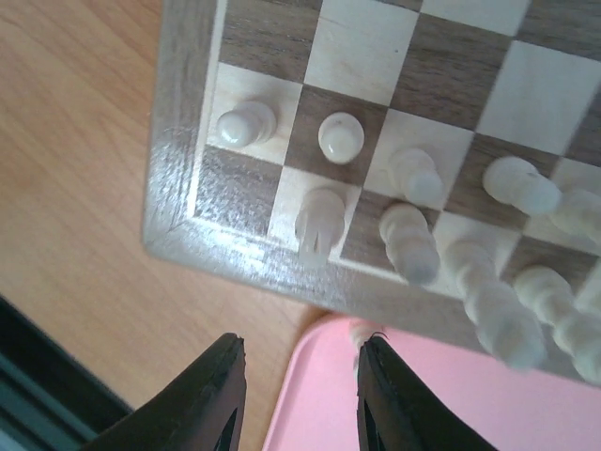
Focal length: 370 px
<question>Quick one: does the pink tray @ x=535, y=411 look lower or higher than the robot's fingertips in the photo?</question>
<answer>Lower</answer>
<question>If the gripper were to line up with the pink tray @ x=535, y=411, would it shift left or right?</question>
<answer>Right</answer>
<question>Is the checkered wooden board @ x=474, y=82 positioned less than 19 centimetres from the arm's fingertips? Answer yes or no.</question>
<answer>Yes</answer>
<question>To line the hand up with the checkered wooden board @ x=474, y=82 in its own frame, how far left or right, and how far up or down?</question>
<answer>Right by 5.5 centimetres, then up by 6.2 centimetres</answer>
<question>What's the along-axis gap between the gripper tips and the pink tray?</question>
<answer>5.8 centimetres</answer>
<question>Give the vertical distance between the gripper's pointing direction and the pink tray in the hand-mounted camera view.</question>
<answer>Down by 9.6 centimetres</answer>
